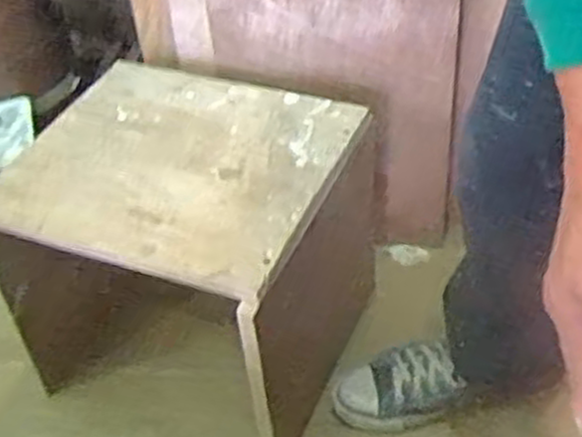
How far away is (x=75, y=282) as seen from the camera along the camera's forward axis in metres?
0.98

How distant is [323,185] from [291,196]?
4.7cm

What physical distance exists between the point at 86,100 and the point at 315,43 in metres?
0.30

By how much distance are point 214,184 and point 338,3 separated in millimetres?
295

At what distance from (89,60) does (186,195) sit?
25.73 inches

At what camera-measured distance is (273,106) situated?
0.94 metres

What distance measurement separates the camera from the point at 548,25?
1.140 feet

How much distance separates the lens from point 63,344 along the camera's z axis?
100.3cm

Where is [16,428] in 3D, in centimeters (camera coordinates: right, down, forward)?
(-36.2, 27.7, 103.2)

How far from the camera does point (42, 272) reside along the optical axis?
94.2 centimetres

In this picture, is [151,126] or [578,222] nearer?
[578,222]

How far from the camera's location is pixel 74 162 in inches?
34.69

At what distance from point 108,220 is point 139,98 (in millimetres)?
225

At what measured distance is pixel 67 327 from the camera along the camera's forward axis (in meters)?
1.00

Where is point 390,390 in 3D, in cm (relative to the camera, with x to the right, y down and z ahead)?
(12.4, 21.4, 97.6)

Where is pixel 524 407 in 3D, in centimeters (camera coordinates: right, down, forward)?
(28.2, 22.8, 94.6)

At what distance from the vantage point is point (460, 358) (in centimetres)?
92.9

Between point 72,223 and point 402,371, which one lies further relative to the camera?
point 402,371

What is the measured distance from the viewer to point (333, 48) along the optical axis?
100.7 centimetres

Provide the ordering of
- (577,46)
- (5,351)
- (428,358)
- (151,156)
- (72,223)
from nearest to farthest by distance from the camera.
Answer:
(577,46) → (72,223) → (151,156) → (428,358) → (5,351)

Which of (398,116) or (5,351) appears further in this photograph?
(5,351)

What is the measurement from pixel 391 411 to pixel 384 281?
10.71 inches

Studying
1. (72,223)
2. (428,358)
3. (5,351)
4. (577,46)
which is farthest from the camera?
(5,351)
